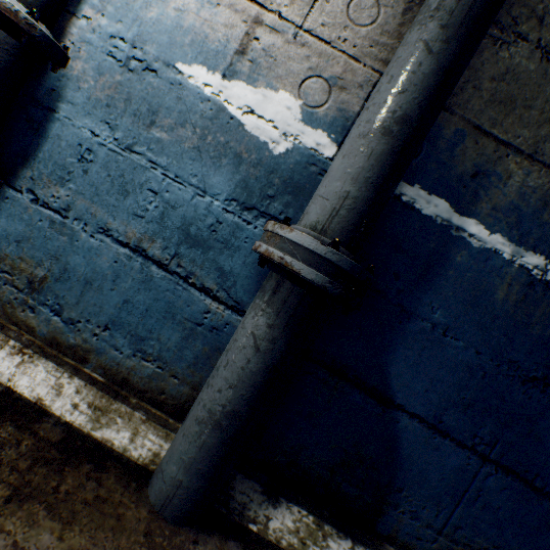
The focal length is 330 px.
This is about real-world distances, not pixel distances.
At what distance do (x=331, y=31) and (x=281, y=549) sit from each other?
1.77 meters

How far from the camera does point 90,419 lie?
109 cm

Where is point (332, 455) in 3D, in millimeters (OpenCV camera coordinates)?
(202, 643, 1197)

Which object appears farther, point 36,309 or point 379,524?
point 379,524

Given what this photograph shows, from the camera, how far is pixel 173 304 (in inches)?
45.5

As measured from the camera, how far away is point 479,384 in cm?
121

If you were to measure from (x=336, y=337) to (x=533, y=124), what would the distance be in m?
1.00

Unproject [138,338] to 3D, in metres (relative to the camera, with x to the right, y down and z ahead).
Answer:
(-0.50, 0.23, 1.16)

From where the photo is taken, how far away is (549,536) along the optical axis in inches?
48.6

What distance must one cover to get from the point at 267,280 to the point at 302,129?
554 mm

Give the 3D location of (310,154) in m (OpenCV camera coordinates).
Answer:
(0.12, -0.42, 1.15)

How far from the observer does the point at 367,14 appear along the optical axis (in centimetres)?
114

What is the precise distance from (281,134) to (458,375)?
1053 millimetres

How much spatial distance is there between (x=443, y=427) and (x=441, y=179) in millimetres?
874

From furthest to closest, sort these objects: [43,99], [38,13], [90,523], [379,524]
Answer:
[379,524] > [43,99] > [38,13] > [90,523]

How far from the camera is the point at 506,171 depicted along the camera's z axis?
1182mm

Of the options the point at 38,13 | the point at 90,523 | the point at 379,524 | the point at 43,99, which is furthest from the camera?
the point at 379,524

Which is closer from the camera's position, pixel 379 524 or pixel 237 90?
pixel 237 90

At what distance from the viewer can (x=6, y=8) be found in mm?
878

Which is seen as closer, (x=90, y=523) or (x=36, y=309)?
(x=90, y=523)

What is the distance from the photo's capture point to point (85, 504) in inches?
34.7

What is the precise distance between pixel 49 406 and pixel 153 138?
0.99 metres

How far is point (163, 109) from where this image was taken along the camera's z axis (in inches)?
44.5
